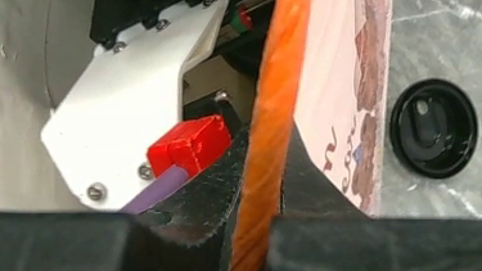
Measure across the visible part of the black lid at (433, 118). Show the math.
Real size ≈ 8.8 cm
Endpoints: (433, 80), (433, 177)
Size in pixels = 177 − 80 = 97 px
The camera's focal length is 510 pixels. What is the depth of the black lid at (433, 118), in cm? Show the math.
Distance = focal length × real size ÷ size in pixels = 510 × 8.8 ÷ 97 = 46.3 cm
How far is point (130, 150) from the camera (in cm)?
15.2
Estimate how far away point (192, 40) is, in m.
0.17
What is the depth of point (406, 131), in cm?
46.2
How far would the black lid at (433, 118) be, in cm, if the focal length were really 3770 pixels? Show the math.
Distance = focal length × real size ÷ size in pixels = 3770 × 8.8 ÷ 97 = 342.0 cm
